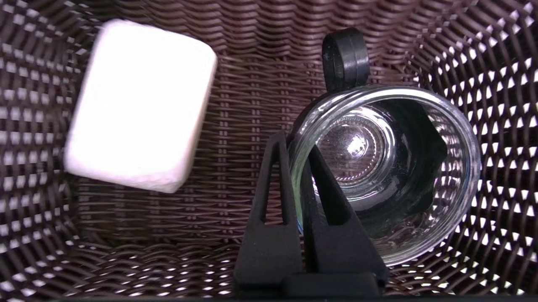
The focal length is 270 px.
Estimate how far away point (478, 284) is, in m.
0.148
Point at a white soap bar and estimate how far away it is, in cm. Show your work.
Location: (137, 122)
Edges: (121, 184), (160, 29)
Size in the image = √((160 - 121)² + (184 - 29)²) = 160 px
Physical size ≈ 8.5 cm
Distance from the camera = focal length × physical size / size in the image = 270 × 8.5 / 160 = 14.3 cm
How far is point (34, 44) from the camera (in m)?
0.138
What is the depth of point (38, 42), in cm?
14.0
